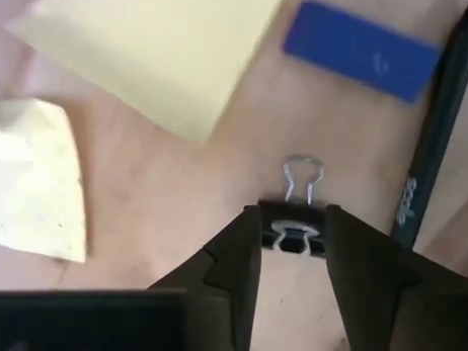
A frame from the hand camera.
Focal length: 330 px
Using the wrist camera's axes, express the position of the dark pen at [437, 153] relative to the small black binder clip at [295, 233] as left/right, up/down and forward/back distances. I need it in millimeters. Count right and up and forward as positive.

51, 32, -15

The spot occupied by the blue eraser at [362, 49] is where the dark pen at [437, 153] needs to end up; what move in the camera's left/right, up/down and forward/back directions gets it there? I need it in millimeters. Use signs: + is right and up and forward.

-31, 34, -11

